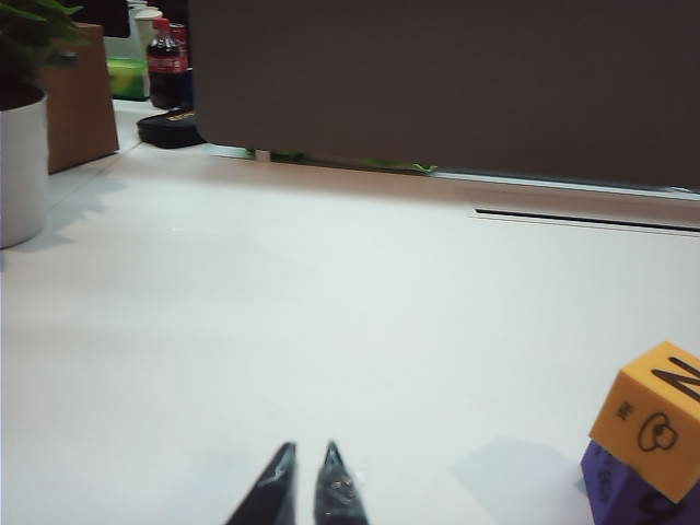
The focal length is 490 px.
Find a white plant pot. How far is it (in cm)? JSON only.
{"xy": [23, 125], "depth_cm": 44.2}
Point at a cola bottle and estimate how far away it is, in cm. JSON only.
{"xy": [166, 59], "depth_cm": 93.4}
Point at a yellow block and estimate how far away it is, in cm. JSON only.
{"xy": [648, 423], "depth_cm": 25.0}
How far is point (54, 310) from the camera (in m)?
0.41
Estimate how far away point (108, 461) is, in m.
0.29
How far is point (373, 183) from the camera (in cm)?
74.6
